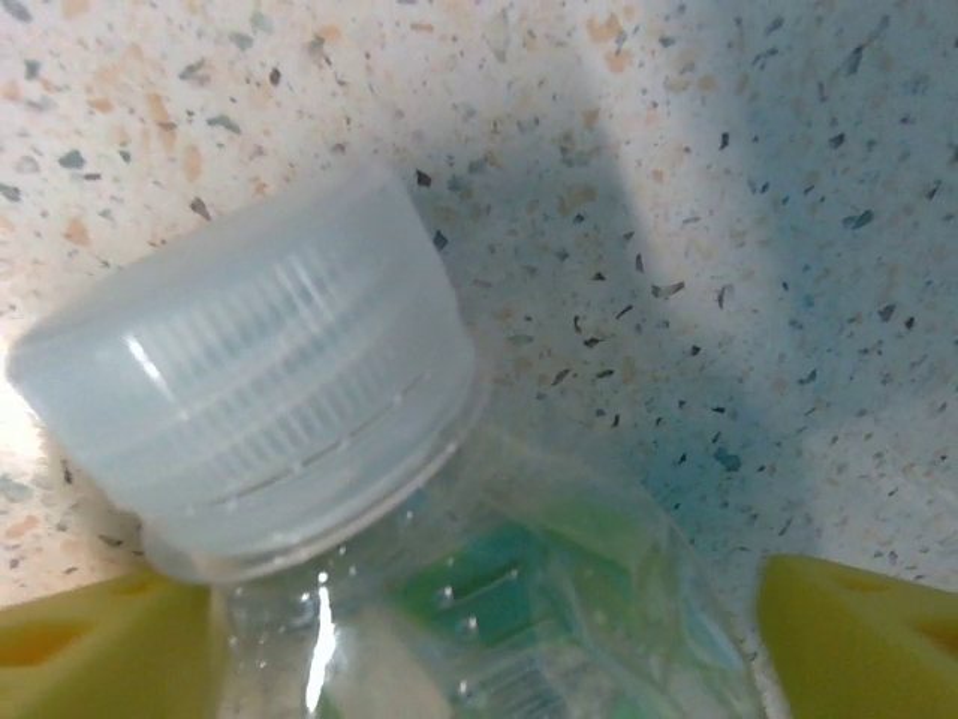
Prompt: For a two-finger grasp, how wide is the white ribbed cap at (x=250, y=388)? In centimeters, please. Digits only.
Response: 5.2

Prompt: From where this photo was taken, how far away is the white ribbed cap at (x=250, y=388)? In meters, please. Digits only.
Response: 0.067

